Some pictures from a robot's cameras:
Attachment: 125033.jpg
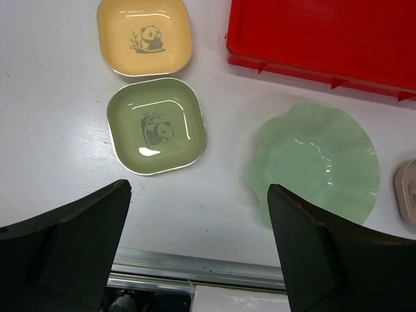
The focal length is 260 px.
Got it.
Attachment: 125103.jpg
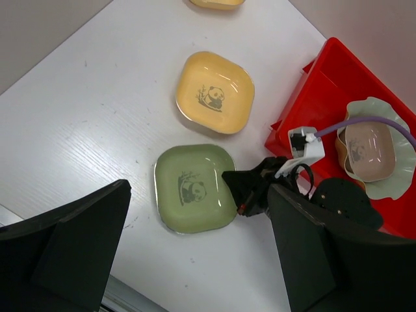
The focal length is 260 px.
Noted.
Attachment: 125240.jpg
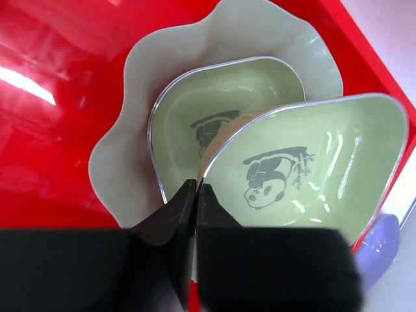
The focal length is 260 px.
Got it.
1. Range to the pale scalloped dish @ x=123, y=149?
6.3 in.
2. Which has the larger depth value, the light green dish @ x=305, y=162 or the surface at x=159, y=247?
The farther one is the light green dish @ x=305, y=162.
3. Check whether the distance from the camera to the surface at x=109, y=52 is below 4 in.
no
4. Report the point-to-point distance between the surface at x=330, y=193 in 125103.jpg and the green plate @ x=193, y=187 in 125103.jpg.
Best guess: 9.2 in.
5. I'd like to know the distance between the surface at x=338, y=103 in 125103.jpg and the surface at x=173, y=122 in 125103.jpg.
Best guess: 15.9 in.
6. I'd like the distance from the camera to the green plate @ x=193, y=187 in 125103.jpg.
The green plate @ x=193, y=187 in 125103.jpg sits about 17.6 in away.
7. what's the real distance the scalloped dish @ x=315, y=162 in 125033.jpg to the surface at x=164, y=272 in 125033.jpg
I get 12.7 in.
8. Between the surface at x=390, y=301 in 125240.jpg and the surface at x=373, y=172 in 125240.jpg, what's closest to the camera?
It's the surface at x=373, y=172 in 125240.jpg.
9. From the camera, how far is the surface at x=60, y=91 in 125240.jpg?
The surface at x=60, y=91 in 125240.jpg sits about 7.3 in away.
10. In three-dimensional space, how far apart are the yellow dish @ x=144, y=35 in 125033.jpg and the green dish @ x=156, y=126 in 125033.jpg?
It's about 6.1 in.
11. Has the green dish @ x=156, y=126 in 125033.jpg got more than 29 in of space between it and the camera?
no
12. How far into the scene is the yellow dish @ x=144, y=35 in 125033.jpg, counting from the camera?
16.9 in from the camera.
